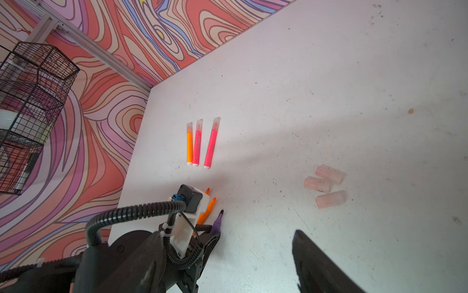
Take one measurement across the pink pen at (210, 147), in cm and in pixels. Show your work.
Physical size ≈ 13.9 cm
Edges: (206, 168), (217, 117)
Apparent size = √((217 - 206)² + (168 - 117)²) = 52 px
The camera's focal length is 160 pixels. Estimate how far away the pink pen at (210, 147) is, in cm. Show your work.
Depth = focal length × physical size / apparent size = 160 × 13.9 / 52 = 42.8 cm
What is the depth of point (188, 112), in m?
0.566
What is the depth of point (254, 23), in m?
0.558
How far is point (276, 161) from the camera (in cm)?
33.5
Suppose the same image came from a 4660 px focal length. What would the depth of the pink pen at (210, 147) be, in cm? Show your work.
Depth = focal length × physical size / apparent size = 4660 × 13.9 / 52 = 1245.7 cm
